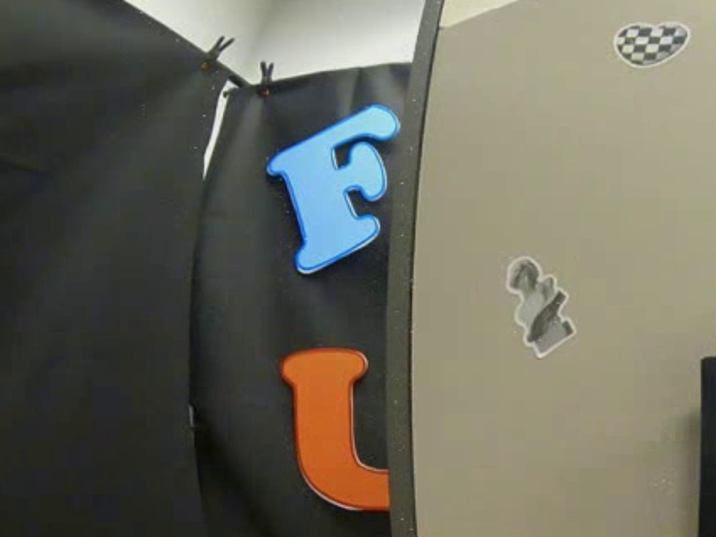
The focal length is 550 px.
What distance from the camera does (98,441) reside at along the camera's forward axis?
2.504 ft

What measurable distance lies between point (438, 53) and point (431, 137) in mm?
99

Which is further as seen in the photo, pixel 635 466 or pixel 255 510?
pixel 255 510

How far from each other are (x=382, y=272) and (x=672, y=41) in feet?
2.518

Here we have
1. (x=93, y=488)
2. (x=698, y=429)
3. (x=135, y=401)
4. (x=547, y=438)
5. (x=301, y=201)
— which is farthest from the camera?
(x=301, y=201)

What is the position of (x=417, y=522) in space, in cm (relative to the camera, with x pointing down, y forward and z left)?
(19.4, 32.9, -3.3)

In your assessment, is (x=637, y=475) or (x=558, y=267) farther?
(x=558, y=267)

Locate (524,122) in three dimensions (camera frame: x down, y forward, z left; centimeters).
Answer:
(-11.5, 34.3, -10.2)

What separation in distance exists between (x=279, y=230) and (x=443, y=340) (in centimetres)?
78.8

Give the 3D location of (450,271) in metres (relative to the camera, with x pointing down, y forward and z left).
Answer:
(0.002, 0.355, -0.060)

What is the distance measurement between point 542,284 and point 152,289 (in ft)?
2.632

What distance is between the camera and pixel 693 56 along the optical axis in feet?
0.877

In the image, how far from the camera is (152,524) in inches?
31.40

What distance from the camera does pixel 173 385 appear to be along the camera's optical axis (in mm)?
940

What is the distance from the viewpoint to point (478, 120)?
37.1 cm

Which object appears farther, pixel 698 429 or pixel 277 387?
pixel 277 387

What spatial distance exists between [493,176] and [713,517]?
0.271 m

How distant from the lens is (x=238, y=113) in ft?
3.935

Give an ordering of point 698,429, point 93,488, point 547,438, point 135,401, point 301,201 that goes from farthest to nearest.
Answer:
point 301,201
point 135,401
point 93,488
point 547,438
point 698,429

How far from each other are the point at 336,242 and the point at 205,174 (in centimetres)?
35.4

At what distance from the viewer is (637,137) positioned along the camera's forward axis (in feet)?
0.927

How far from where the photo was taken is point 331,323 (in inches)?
39.60

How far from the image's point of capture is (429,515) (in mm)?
323
